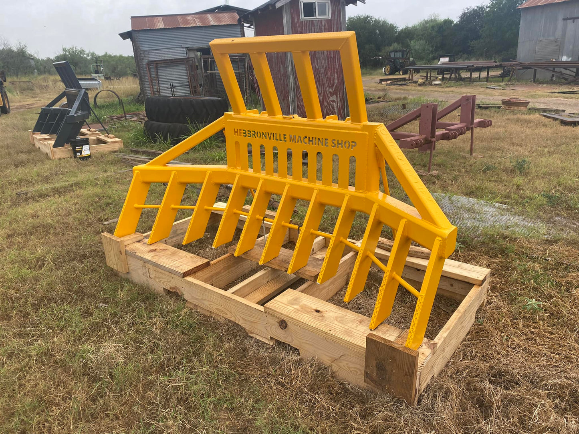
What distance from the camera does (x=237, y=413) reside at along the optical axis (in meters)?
2.15

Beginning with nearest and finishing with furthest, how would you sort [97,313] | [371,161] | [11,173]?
[371,161] < [97,313] < [11,173]

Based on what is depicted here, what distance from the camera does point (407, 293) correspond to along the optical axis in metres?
3.32

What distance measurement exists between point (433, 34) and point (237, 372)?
44.4m

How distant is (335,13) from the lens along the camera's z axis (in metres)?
11.2

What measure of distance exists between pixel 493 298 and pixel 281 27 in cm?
994

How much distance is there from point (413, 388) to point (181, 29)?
18962 millimetres

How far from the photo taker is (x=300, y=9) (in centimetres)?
1073

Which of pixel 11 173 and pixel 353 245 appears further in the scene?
pixel 11 173

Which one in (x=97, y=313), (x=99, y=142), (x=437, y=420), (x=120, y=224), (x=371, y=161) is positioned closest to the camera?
(x=437, y=420)

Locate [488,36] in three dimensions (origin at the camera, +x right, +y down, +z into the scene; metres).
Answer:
(18.10, -16.41, 36.22)

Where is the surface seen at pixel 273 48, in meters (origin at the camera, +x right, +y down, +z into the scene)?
(-0.10, -1.13, 2.67)

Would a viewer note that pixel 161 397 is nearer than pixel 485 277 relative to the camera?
Yes

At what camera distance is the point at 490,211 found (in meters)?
4.63

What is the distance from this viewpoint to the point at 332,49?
2471 millimetres

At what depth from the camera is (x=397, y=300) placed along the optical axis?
3242mm

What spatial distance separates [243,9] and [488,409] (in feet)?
70.6

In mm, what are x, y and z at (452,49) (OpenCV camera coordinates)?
(16075, -16489, 39281)

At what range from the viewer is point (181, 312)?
2943 millimetres

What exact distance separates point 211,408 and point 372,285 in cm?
179

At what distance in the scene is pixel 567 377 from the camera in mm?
2324

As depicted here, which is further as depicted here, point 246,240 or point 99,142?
point 99,142

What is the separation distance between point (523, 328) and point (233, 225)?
235cm
